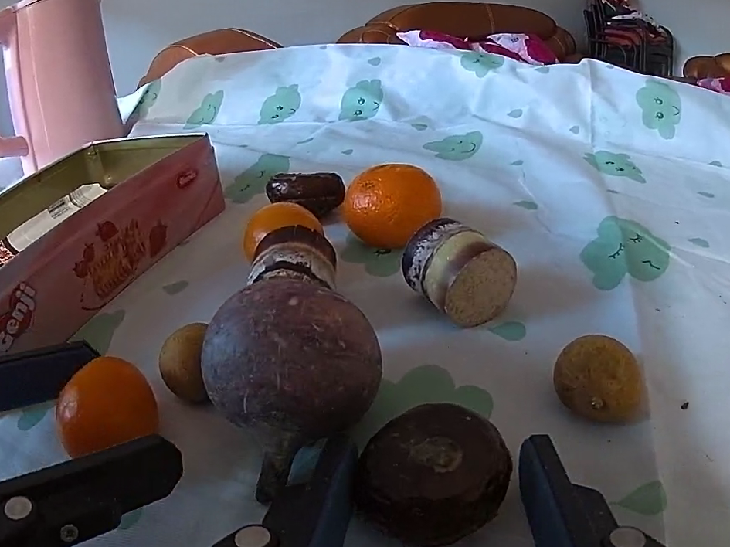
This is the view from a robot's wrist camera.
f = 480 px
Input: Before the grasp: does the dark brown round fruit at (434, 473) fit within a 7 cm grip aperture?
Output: yes
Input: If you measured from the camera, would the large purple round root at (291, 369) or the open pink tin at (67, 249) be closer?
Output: large purple round root
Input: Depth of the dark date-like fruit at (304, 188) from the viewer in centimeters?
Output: 23.1
